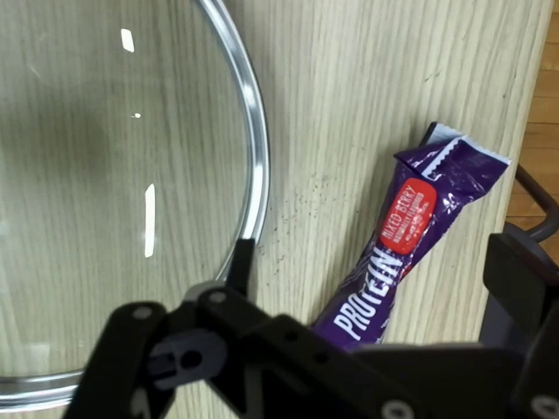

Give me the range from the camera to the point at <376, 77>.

Approximately 0.213 metres.

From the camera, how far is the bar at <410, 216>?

Approximately 0.207 metres.

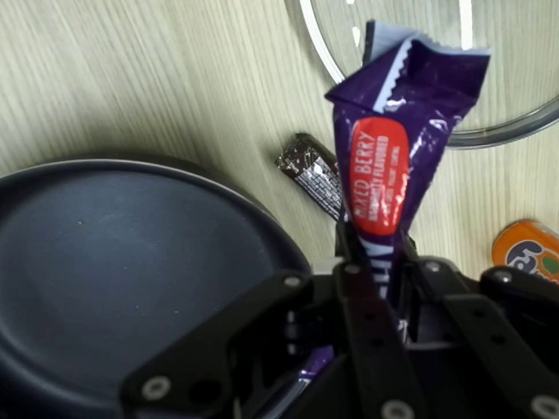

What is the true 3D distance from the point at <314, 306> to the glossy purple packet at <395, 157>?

Approximately 0.052 metres.

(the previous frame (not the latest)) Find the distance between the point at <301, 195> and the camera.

Approximately 0.232 metres.

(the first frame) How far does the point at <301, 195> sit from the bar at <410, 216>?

Approximately 0.059 metres.

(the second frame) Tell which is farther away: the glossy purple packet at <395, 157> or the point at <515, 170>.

The point at <515, 170>.

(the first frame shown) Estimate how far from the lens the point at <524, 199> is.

Approximately 1.085 metres.

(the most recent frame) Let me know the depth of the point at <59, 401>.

Approximately 0.368 metres.

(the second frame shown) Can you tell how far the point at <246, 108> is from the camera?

Approximately 0.297 metres.

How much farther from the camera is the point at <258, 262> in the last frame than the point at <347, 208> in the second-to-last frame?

0.111 metres.

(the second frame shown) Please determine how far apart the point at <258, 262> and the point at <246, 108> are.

Approximately 0.125 metres.

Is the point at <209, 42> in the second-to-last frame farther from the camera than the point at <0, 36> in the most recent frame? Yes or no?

No.

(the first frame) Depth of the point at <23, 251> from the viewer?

Approximately 0.228 metres.

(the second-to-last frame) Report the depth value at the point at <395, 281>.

Approximately 0.213 metres.

